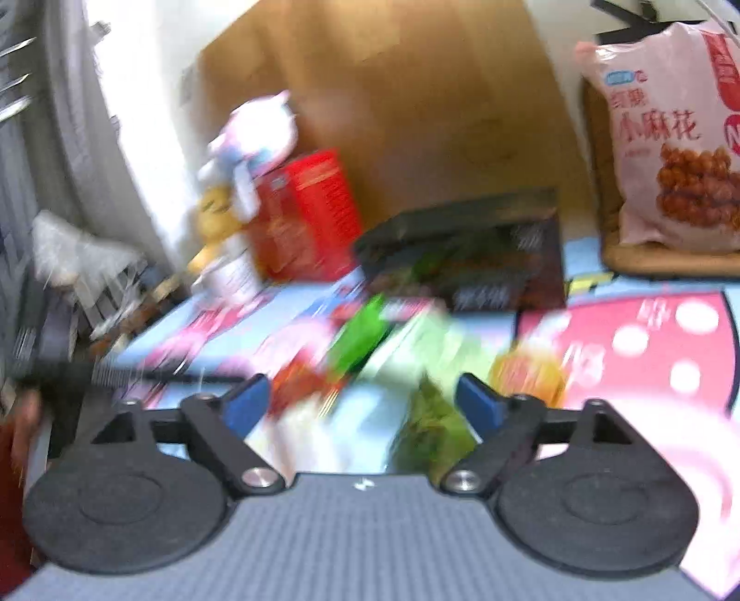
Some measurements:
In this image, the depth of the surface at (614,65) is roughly 22.1 centimetres.
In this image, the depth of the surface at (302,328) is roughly 41.6 centimetres.
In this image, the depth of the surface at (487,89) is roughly 34.9 centimetres.
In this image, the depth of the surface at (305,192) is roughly 48.0 centimetres.
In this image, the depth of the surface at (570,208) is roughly 38.9 centimetres.
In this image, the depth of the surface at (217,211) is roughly 60.3 centimetres.
